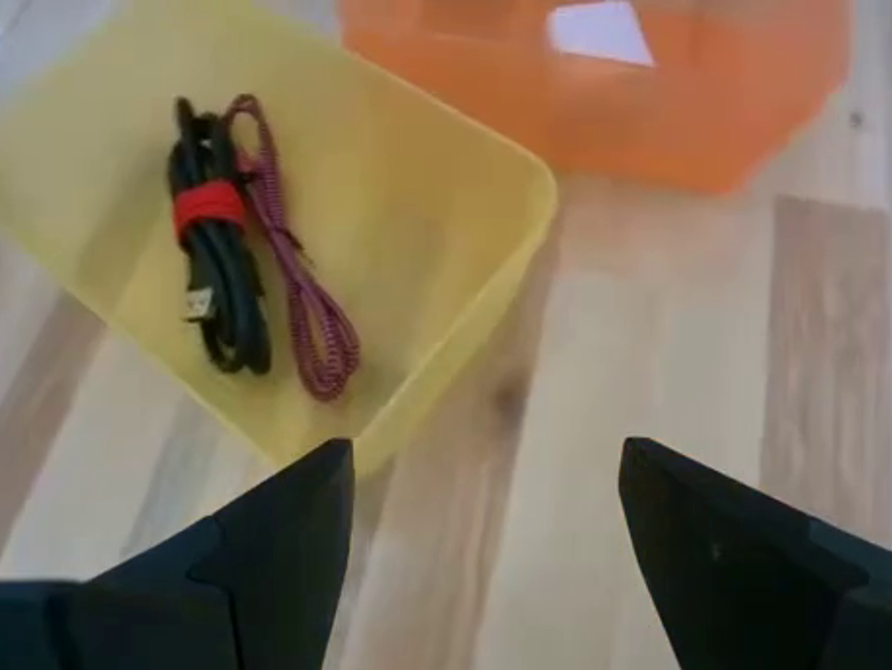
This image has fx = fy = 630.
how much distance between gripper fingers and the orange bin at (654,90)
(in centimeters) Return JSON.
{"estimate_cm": 18.2}
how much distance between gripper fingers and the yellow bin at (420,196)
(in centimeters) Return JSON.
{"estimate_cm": 17.7}
